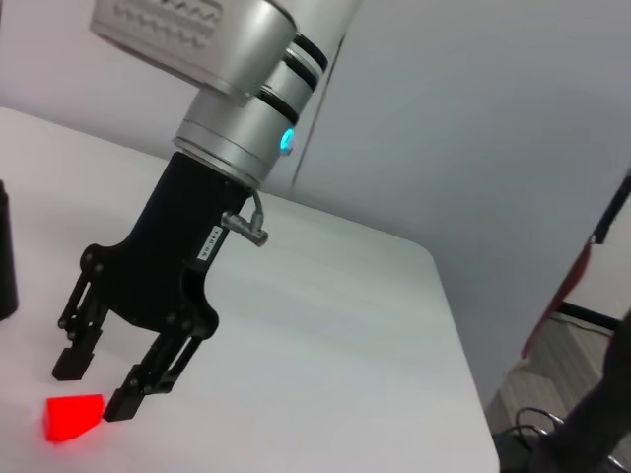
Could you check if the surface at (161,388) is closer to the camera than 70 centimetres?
yes

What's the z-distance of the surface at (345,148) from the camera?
76.1 centimetres

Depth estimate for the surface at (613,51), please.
69.6 centimetres

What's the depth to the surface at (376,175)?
77.5 centimetres

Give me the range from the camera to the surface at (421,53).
70.9 centimetres

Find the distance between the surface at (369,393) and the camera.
46.3 centimetres

